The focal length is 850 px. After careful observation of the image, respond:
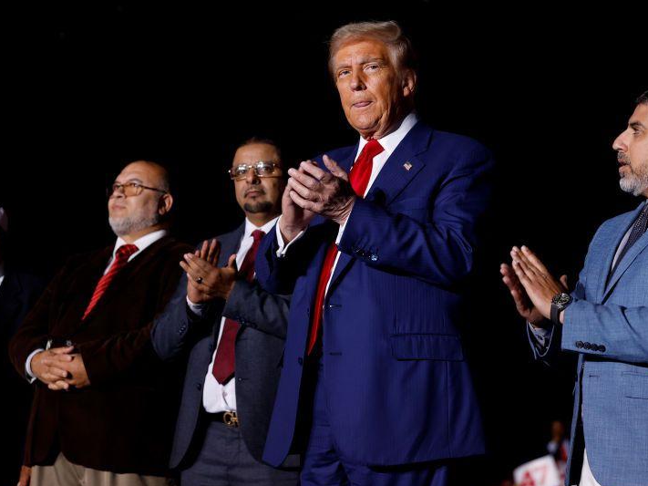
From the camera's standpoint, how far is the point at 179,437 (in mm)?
2712

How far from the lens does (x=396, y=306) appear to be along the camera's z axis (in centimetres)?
194

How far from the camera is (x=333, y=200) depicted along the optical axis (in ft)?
6.12

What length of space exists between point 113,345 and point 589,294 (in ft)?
5.02

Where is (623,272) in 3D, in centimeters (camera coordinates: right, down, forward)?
(71, 7, 200)

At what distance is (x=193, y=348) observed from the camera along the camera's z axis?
2.80 meters

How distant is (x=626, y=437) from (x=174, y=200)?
2.06m

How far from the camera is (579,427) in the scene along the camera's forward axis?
2.02 meters

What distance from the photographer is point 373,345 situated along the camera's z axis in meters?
1.91

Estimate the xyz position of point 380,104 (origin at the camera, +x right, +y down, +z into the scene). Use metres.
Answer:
(0.14, -0.35, 2.13)

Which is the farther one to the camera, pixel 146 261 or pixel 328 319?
pixel 146 261

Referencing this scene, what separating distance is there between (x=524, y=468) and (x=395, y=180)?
534cm

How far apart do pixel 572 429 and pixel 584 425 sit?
9 centimetres

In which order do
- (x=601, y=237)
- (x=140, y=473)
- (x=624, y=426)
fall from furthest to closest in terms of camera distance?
(x=140, y=473) > (x=601, y=237) > (x=624, y=426)

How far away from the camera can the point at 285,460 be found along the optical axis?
231 cm

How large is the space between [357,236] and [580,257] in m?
4.91

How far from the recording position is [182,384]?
9.72ft

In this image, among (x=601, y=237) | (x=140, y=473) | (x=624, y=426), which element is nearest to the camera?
(x=624, y=426)

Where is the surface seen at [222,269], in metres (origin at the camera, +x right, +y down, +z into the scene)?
(-0.31, 0.08, 2.62)

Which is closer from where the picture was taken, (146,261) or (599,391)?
(599,391)

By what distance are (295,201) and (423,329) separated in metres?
0.41

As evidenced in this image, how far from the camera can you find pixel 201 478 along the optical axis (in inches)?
104

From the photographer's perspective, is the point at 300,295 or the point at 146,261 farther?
the point at 146,261
